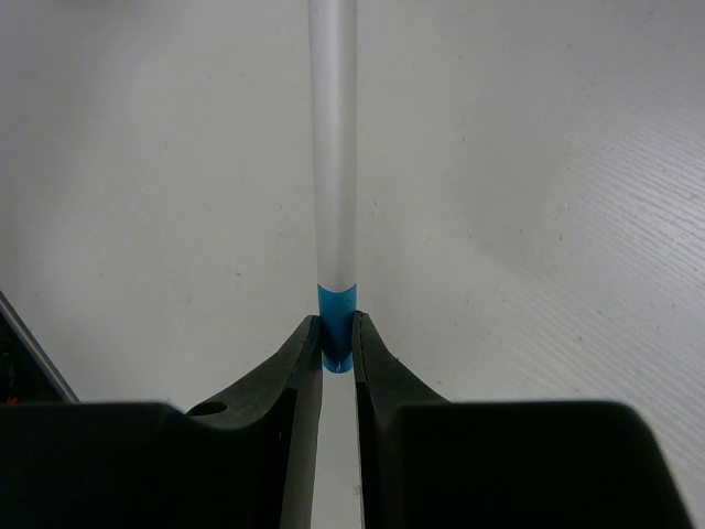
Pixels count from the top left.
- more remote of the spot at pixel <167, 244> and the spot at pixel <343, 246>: spot at pixel <167, 244>
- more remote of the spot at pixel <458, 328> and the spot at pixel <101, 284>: spot at pixel <101, 284>
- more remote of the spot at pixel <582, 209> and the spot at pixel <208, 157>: spot at pixel <208, 157>
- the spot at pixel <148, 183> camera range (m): 0.378
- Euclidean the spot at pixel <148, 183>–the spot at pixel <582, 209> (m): 0.338
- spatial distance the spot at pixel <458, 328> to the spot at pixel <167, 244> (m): 0.251
